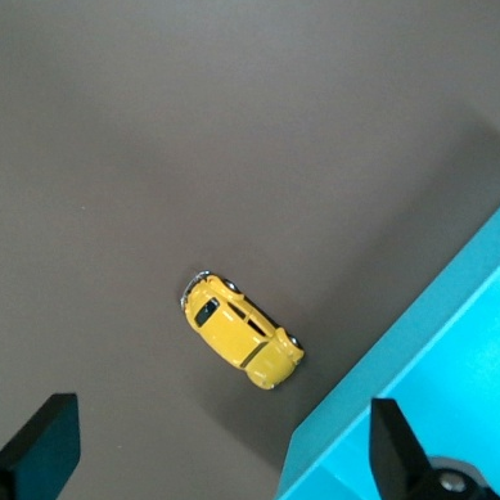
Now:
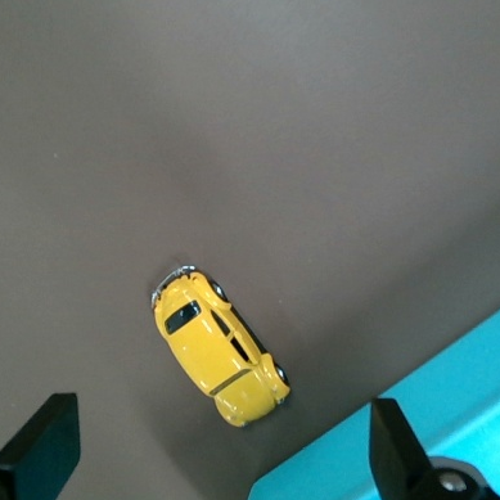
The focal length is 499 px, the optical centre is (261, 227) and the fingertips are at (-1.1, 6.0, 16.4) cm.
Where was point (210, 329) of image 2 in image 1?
[230, 317]
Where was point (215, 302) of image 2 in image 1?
[230, 295]
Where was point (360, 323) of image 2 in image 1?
[348, 289]
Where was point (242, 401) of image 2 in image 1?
[268, 368]
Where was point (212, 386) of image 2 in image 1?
[241, 360]
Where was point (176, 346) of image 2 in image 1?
[207, 335]
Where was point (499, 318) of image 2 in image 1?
[456, 261]
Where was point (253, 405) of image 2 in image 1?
[277, 370]
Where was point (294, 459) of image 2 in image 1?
[320, 407]
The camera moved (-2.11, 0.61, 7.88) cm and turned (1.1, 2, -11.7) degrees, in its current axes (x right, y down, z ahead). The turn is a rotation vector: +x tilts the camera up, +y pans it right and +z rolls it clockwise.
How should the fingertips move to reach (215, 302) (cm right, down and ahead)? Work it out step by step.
Same point in image 1: (230, 295)
Lens distortion: small
With the camera's turn undone = (230, 295) rotated by (-1.1, -2, 11.7) degrees = (198, 295)
Shift in x = 198 - 215 = -17 px
Pixels from centre = 198 - 261 = -63 px
Depth = (focal length * move right - pixels from centre * move ahead) / shift = (499 * (-2.11) - (-63) * 7.88) / (-17) = (-1052.89 - (-496.44)) / (-17) = -556.45 / (-17) = 32.7 cm
Right of the camera = (x - centre x) * depth / focal length = (215 - 261) * 32.7 / 499 = -3.0 cm
Down from the camera = (y - centre y) * depth / focal length = (302 - 227) * 32.7 / 499 = 4.9 cm
From the fingertips = (right, down, depth) - fingertips = (-3.0, 4.9, 32.7) - (-1.1, 6.0, 16.4) = (-1.9, -1.1, 16.3) cm
If I closed now, would that point be between the fingertips? no
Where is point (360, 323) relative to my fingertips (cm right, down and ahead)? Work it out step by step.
Same point in image 1: (348, 289)
Lens distortion: small
With the camera's turn undone = (348, 289) rotated by (-1.1, -2, 11.7) degrees = (315, 313)
Shift in x = 315 - 360 = -45 px
Pixels from centre = 315 - 261 = 54 px
Depth = (focal length * move right - pixels from centre * move ahead) / shift = (499 * (-2.11) - 54 * 7.88) / (-45) = (-1052.89 - 425.52) / (-45) = -1478.41 / (-45) = 32.9 cm
Right of the camera = (x - centre x) * depth / focal length = (360 - 261) * 32.9 / 499 = 6.5 cm
Down from the camera = (y - centre y) * depth / focal length = (323 - 227) * 32.9 / 499 = 6.3 cm
From the fingertips = (right, down, depth) - fingertips = (6.5, 6.3, 32.9) - (-1.1, 6.0, 16.4) = (7.6, 0.3, 16.5) cm
If I closed now, would that point be between the fingertips? no
